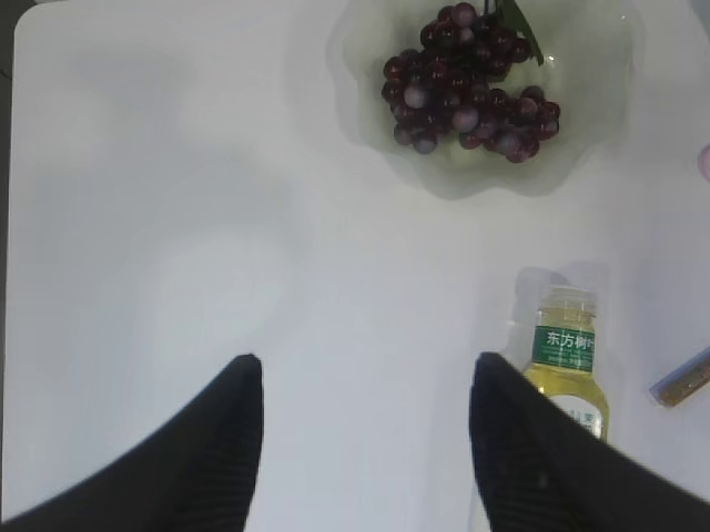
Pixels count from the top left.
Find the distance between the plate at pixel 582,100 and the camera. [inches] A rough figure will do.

approx. 18 inches

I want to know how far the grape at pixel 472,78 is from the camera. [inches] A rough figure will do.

approx. 16 inches

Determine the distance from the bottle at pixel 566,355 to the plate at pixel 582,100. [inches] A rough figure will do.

approx. 8 inches

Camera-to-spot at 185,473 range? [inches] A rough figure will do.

approx. 3 inches

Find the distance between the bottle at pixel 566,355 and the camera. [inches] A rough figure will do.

approx. 15 inches

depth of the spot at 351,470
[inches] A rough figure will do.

approx. 17 inches

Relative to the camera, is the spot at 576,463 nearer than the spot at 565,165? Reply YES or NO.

YES

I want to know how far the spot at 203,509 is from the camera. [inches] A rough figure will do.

approx. 3 inches

